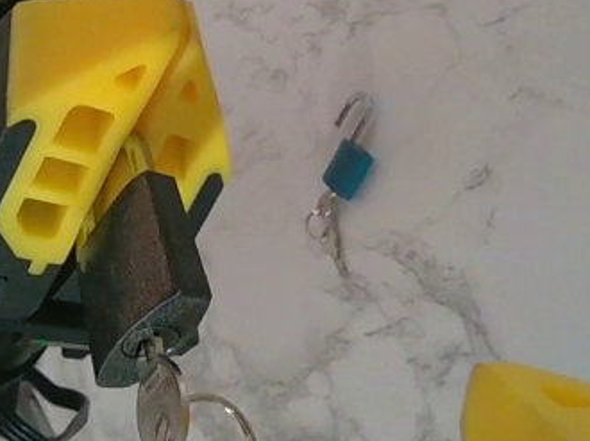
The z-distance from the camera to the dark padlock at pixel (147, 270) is 12.3 centimeters.
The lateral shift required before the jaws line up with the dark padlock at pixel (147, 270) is 0.9 centimeters to the left.
